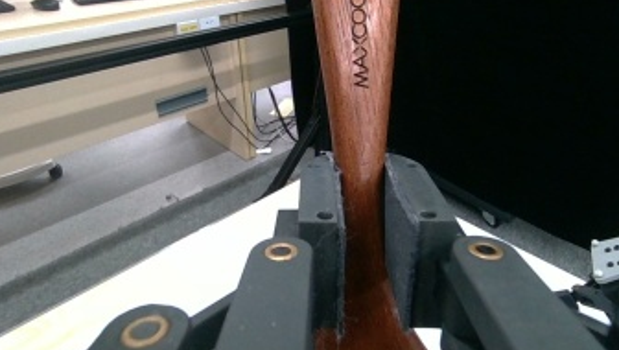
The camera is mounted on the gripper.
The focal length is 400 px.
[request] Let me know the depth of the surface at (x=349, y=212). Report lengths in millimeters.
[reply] ~100 millimeters
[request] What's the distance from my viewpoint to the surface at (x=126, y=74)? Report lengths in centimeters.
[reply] ~131.8 centimeters
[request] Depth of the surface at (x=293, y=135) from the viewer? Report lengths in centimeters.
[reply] ~197.3 centimeters
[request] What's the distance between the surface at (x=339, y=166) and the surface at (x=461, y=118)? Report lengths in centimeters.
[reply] ~124.9 centimeters
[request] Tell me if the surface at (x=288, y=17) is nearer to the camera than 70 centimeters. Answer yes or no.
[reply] no
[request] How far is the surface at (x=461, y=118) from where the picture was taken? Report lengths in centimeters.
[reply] ~124.3 centimeters
